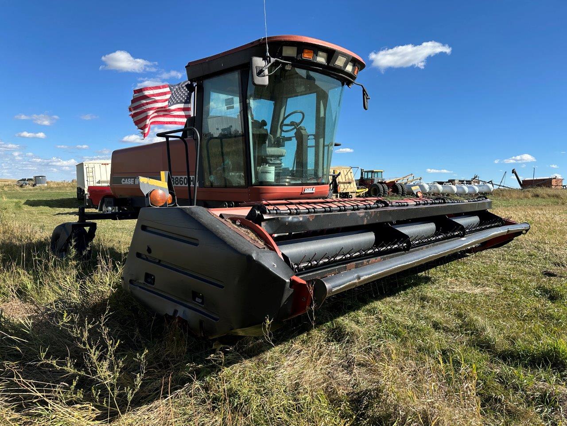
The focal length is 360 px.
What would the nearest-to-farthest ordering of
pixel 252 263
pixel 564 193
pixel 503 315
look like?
pixel 252 263
pixel 503 315
pixel 564 193

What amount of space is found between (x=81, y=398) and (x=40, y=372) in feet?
1.71

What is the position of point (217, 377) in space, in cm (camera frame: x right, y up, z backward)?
(-45, -112, -248)

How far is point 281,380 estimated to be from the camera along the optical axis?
245 centimetres

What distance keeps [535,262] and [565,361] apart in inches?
126

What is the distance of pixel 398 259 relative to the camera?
9.85ft

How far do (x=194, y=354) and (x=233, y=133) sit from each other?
7.30 feet

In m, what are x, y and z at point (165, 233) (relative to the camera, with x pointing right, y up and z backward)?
(-0.85, -0.14, -2.60)

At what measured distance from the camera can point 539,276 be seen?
183 inches

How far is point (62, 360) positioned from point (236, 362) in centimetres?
123

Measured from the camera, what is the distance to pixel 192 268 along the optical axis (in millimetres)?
2342

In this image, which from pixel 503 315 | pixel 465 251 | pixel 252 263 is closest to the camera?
pixel 252 263

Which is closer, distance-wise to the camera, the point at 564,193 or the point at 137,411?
the point at 137,411

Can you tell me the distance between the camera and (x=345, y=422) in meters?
2.11

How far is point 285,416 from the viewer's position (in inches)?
83.3

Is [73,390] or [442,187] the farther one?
[442,187]

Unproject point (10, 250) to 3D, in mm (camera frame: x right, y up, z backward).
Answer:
(-4247, -590, -5668)

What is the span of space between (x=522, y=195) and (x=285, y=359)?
29054 mm

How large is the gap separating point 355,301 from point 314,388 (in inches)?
64.9

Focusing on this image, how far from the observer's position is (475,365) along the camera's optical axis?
96.3 inches

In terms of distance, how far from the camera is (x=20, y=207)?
52.0 ft

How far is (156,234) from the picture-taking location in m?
2.65

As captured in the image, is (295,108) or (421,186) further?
(421,186)
